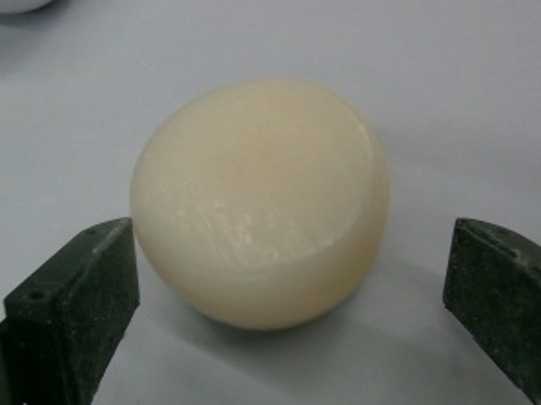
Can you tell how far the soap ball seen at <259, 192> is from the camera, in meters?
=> 0.090 m
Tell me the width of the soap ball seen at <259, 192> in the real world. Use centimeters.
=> 6.1 cm
